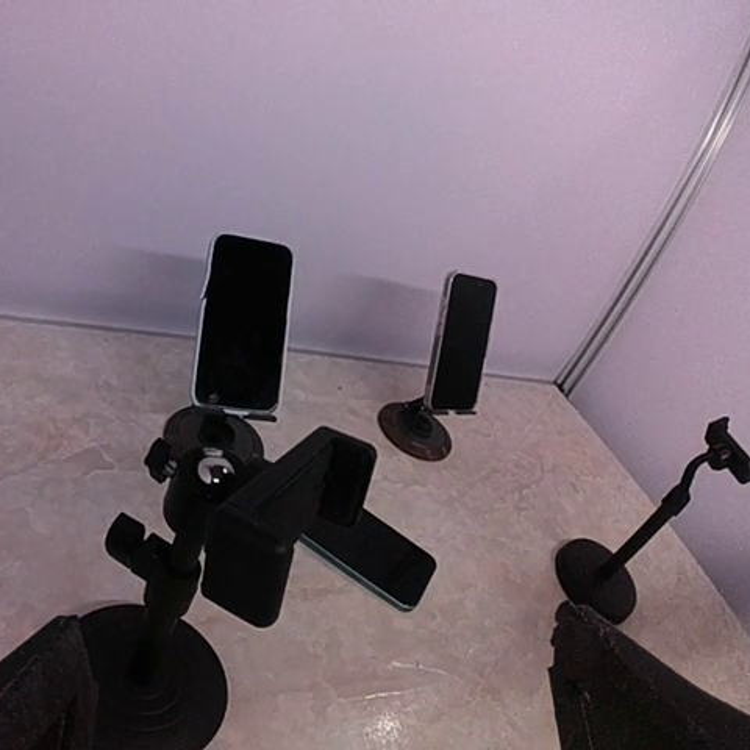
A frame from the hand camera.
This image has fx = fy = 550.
The true length of the dark phone located at <457, 358>, not its pixel size, is 145 millimeters.
Looking at the dark phone located at <457, 358> and the black phone located at <369, 550>, the one further back is the dark phone.
